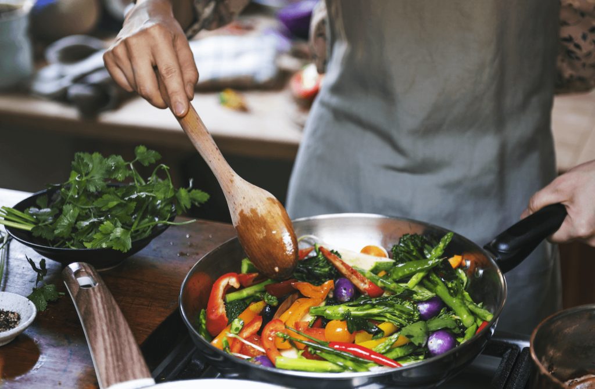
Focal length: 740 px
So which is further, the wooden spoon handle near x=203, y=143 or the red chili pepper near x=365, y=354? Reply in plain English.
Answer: The wooden spoon handle, it's more distant.
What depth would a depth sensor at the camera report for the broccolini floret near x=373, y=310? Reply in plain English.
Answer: 629 mm, roughly.
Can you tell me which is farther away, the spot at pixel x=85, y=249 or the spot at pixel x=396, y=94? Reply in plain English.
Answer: Looks like the spot at pixel x=396, y=94.
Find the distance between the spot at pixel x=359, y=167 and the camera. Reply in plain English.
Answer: 920 mm, roughly.
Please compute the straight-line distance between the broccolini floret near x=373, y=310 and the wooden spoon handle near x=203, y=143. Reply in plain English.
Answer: They're about 216 mm apart.
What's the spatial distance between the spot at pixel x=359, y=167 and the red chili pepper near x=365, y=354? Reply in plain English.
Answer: Best guess: 374 mm.
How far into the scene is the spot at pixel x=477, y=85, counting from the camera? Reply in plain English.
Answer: About 851 mm.
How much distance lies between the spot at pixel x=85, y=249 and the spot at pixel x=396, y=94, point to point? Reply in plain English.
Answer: The distance is about 405 mm.
